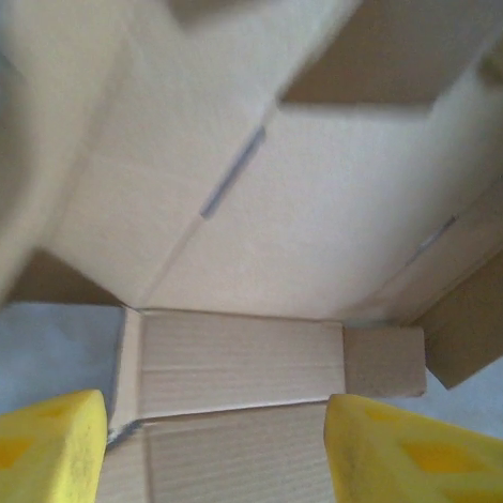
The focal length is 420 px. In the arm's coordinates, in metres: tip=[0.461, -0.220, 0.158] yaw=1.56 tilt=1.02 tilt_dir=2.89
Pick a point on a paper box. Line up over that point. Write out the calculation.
Paper box: at (305, 203)
Going straight down, the gripper lands at: (115, 459)
Error right in the image ≈ 0.050 m
Error up in the image ≈ 0.092 m
Image right, in the arm's axes = (cos(yaw), sin(yaw)) = (cos(1.56), sin(1.56)) = (0.011, 1.000)
Image up, in the arm's axes = (-sin(yaw), cos(yaw)) = (-1.000, 0.011)
Move = error right · image right + error up · image up = 0.050 · (0.011, 1.000) + 0.092 · (-1.000, 0.011) = (-0.091, 0.051) m
Target = tip + move = (0.461, -0.220) + (-0.091, 0.051) = (0.370, -0.169) m
Length of the move = √((-0.091)² + 0.051²) = 0.104 m
Already lined up (within 0.02 m)? 0.104 ≥ 0.02, so no
